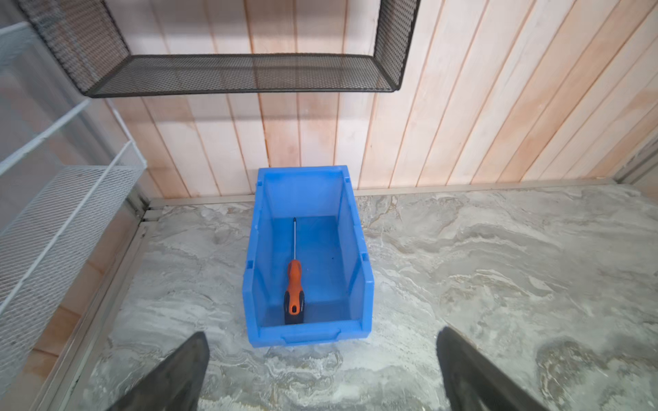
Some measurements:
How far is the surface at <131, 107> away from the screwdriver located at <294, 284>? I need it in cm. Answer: About 36.8 centimetres apart.
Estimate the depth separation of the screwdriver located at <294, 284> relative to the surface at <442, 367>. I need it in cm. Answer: 25.9 centimetres behind.
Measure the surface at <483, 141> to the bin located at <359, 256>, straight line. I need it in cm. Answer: Somewhere around 40.9 centimetres.
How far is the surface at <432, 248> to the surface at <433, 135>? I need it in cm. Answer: Roughly 21.5 centimetres.
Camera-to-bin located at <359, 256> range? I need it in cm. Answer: I'd say 30.1 centimetres.
